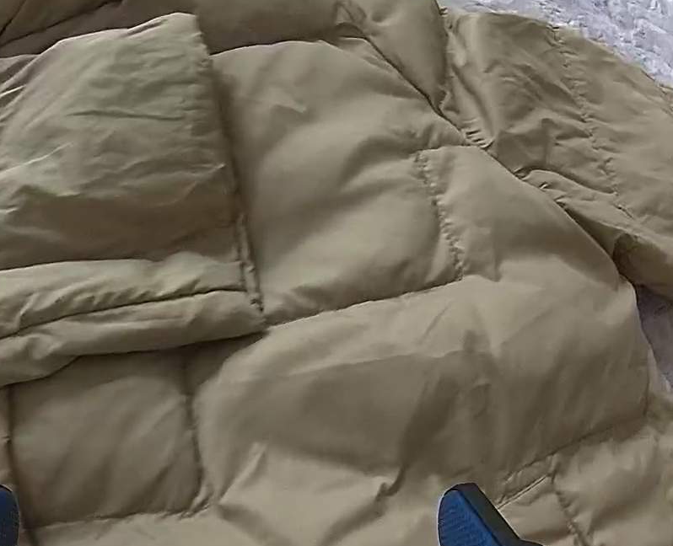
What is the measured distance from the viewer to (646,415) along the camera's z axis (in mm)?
188

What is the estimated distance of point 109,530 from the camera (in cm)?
12.3

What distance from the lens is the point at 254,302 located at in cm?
16.4

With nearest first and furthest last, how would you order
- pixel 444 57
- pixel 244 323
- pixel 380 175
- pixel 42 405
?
pixel 42 405
pixel 244 323
pixel 380 175
pixel 444 57

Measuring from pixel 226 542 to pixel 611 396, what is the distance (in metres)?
0.149

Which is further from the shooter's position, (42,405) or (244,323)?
(244,323)

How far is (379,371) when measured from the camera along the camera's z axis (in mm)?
158

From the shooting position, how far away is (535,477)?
16.0 centimetres

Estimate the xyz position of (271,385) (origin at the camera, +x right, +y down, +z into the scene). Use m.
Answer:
(-0.019, 0.033, 0.151)

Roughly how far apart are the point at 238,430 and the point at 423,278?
0.261 feet

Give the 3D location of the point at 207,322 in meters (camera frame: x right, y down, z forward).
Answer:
(-0.039, 0.015, 0.155)

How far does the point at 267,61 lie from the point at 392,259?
0.103m

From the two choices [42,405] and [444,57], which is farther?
[444,57]

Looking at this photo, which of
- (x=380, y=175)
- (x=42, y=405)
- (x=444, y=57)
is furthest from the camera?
(x=444, y=57)

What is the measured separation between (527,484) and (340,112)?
0.153 m

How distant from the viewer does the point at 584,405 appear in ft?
0.565

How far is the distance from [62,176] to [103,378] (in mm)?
69

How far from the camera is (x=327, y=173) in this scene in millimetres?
190

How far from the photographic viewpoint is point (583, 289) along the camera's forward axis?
7.45 inches

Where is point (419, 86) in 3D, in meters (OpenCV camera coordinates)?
(0.039, -0.082, 0.220)

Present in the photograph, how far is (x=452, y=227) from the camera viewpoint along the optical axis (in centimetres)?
18.8

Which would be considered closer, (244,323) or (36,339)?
(36,339)

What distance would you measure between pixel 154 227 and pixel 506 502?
0.146 meters
